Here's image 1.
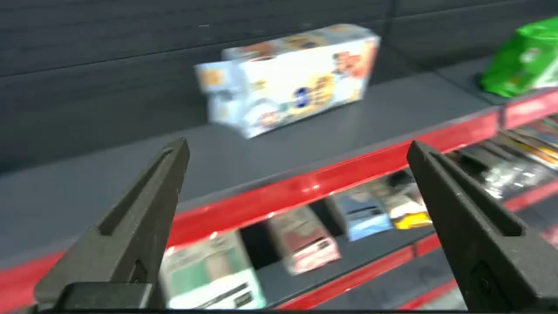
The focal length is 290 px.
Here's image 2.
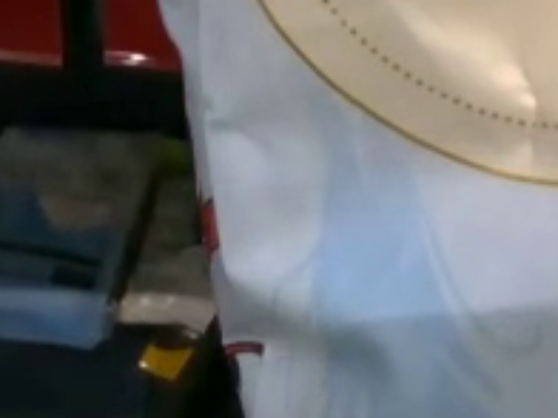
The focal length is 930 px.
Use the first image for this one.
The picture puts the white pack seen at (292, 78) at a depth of 36cm.
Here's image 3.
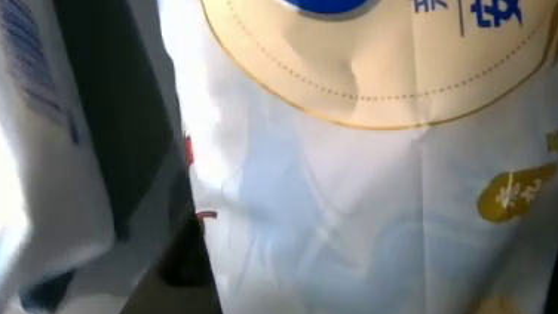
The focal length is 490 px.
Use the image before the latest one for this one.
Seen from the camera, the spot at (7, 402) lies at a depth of 70cm.
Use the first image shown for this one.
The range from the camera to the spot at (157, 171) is 11cm.
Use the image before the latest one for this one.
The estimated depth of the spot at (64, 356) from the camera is 72cm.
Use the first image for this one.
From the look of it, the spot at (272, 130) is 41cm from the camera.
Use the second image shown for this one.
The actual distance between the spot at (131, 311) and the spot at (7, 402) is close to 10cm.
